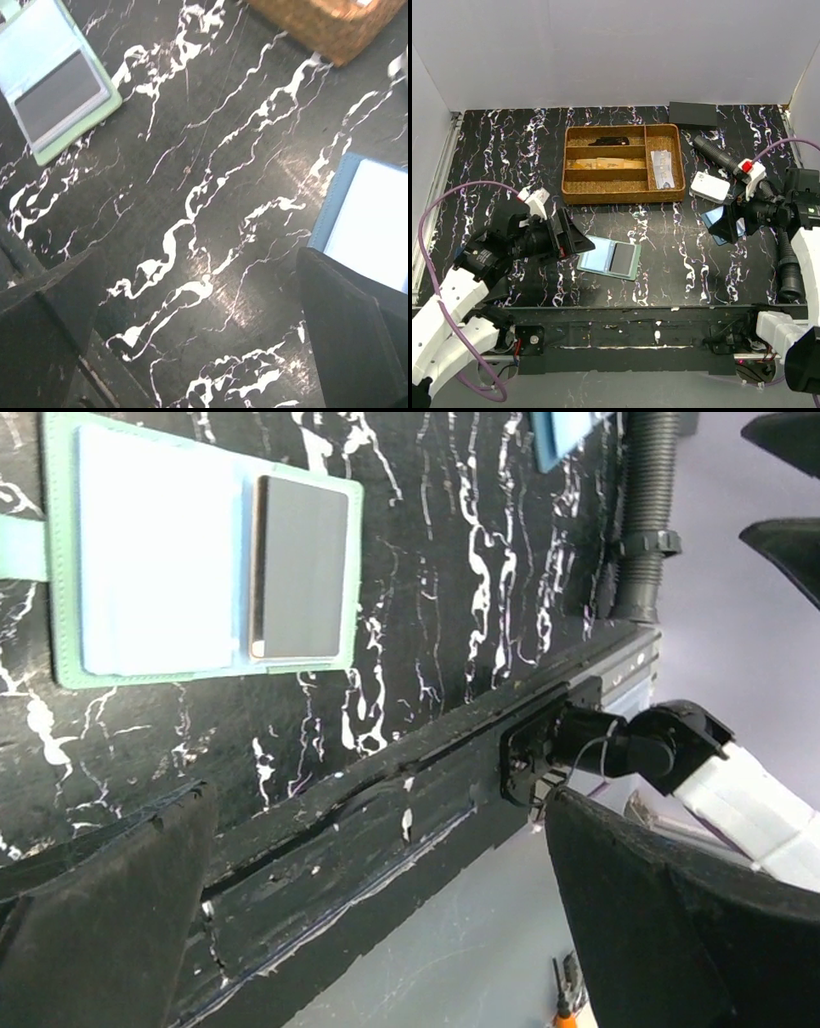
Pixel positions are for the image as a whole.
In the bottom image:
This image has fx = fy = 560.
How far apart are the jaw tips and the dark grey rectangular credit card at 300,566?
About 17.0 cm

I need to center on the flat teal-green rectangular card holder at 200,554. Shift left or right?
Left

I need the approach-axis distance from the fingertips to the flat teal-green rectangular card holder at 200,554.
About 13.4 cm

